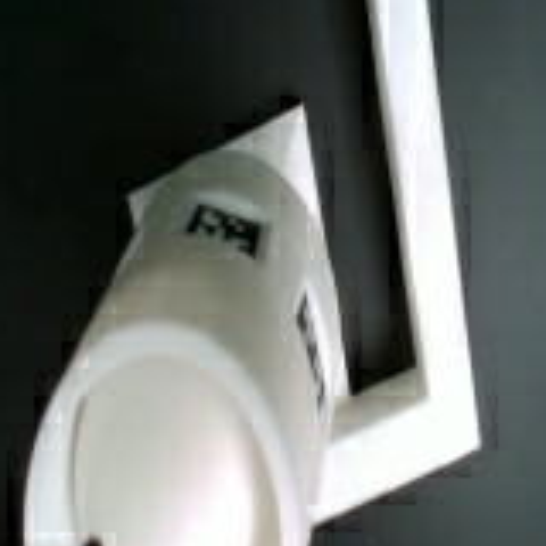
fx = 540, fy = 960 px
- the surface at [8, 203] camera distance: 0.27 m
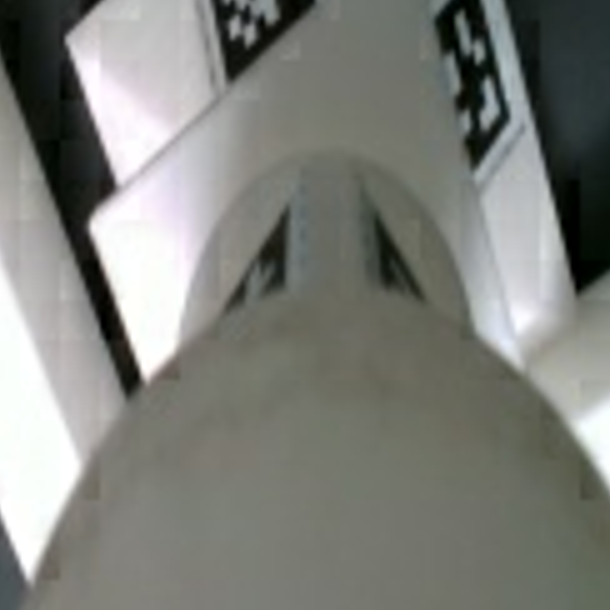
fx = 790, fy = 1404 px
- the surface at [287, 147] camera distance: 0.12 m
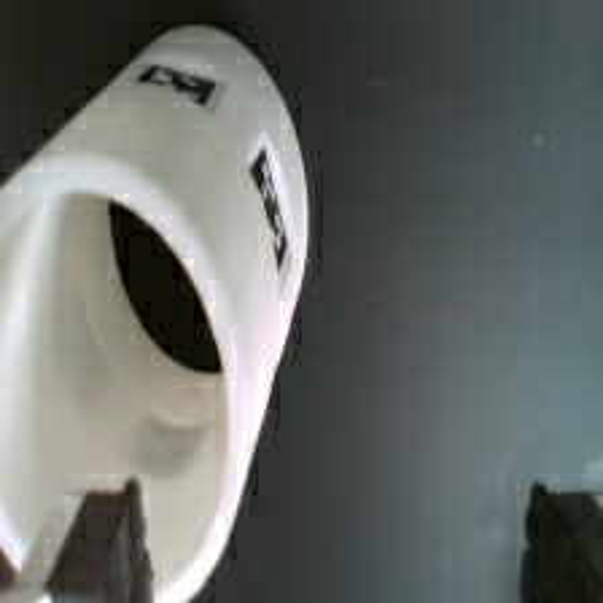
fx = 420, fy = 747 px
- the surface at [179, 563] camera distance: 0.11 m
